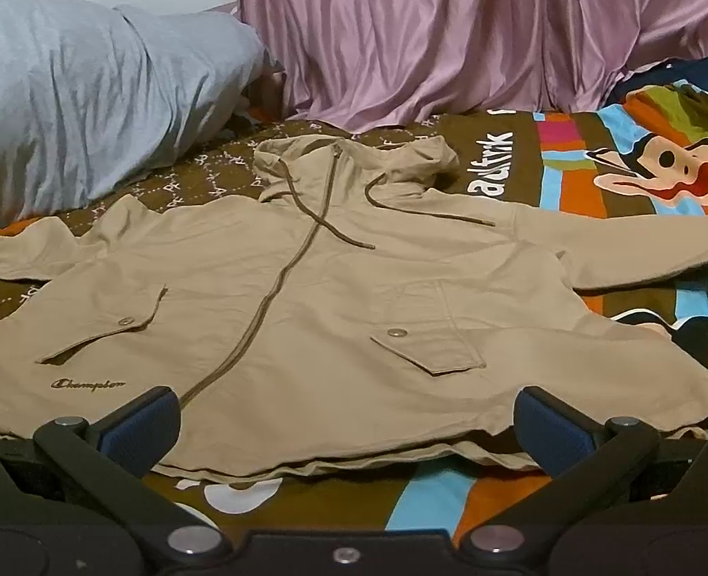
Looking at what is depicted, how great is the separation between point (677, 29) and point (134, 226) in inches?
56.60

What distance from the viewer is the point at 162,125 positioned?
958 millimetres

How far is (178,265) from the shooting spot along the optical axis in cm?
55.7

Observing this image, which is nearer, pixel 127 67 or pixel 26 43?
pixel 26 43

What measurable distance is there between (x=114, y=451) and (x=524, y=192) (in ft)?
2.219

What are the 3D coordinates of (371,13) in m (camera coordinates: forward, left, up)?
(1.146, -0.045, 0.675)

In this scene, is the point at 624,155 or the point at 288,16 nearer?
the point at 624,155

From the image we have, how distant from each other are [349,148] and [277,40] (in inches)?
34.23

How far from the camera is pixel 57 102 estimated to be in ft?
2.647

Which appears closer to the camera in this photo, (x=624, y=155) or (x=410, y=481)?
(x=410, y=481)

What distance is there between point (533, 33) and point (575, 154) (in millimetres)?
575

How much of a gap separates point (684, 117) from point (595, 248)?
2.154ft

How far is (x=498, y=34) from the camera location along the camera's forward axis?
1.218 m

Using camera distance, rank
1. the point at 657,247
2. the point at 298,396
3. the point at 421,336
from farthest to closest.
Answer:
the point at 657,247
the point at 421,336
the point at 298,396

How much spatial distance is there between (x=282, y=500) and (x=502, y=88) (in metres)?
1.304

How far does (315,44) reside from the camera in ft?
4.353

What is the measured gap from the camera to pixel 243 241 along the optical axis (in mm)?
598

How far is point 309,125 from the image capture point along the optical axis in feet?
3.641

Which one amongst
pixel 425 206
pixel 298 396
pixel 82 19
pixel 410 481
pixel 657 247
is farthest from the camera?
pixel 82 19

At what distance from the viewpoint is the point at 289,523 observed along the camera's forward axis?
0.203m

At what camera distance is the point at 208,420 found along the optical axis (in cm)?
28.8

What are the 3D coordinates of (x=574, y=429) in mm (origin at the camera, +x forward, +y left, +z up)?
(97, -46, -29)

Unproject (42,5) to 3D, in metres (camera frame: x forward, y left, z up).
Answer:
(0.854, 0.684, 0.612)
